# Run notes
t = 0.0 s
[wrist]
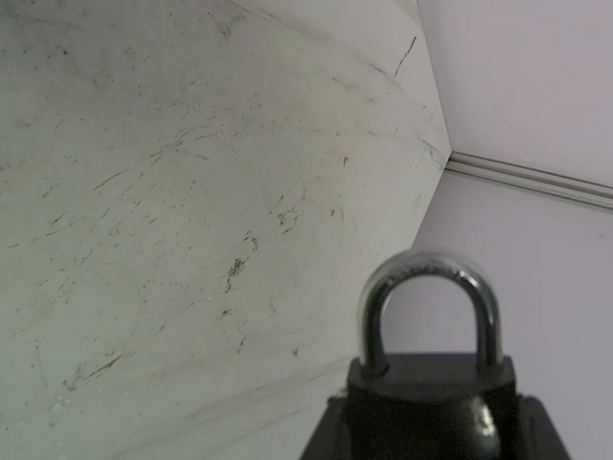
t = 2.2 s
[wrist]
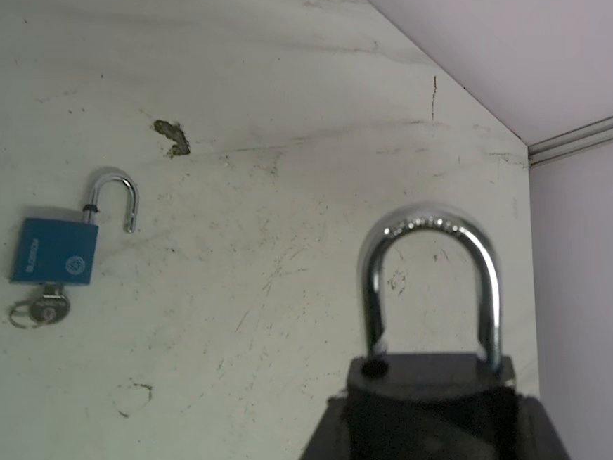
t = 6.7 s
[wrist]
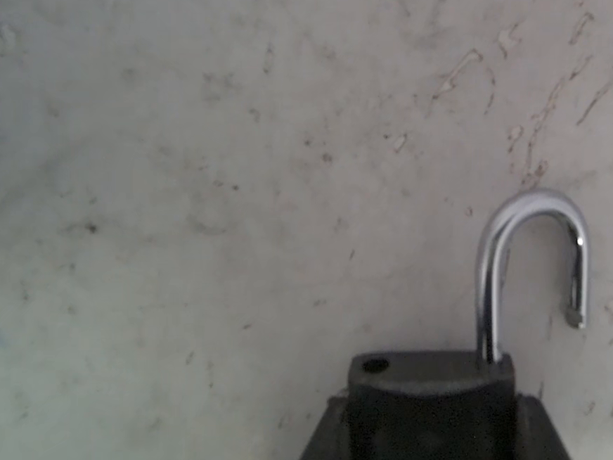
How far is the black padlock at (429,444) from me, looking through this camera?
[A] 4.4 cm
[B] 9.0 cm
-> B
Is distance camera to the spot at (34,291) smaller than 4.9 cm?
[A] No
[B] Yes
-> A
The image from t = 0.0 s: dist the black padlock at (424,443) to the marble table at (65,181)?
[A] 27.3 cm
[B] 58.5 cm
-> A
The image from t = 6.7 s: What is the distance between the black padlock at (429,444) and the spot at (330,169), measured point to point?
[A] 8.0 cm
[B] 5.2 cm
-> B
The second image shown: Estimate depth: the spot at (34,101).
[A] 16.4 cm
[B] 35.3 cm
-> B
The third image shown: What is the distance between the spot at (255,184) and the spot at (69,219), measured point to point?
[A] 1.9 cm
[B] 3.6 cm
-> B
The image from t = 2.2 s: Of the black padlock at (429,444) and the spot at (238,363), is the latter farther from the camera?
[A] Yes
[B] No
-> A
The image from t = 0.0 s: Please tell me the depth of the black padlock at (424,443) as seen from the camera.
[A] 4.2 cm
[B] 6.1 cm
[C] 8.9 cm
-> C
